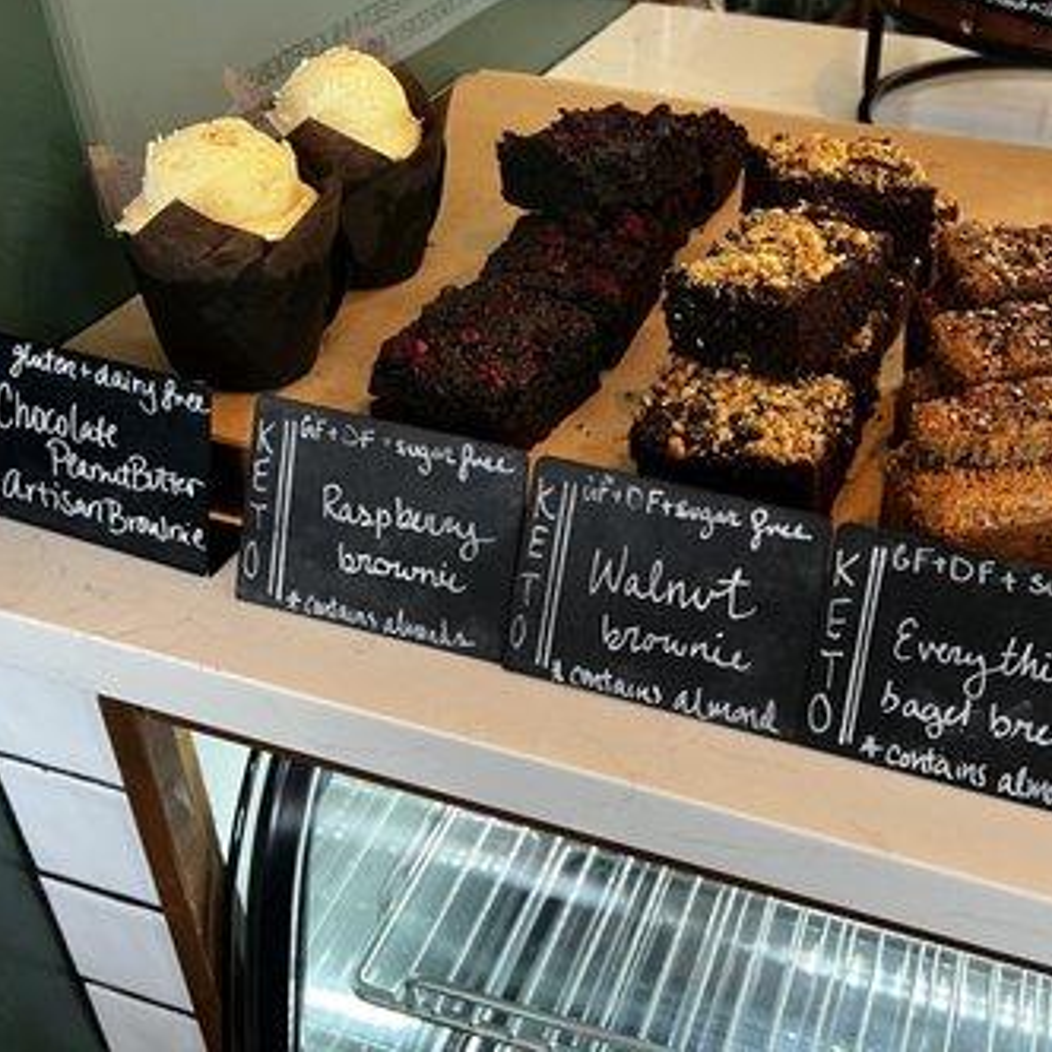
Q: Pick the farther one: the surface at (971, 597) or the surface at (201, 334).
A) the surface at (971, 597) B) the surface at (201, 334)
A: B
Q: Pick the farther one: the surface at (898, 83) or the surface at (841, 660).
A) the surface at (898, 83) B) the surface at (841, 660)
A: A
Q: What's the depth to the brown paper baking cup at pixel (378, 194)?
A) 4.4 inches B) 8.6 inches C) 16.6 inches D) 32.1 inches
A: D
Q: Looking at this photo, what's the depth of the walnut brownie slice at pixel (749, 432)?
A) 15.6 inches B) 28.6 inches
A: B
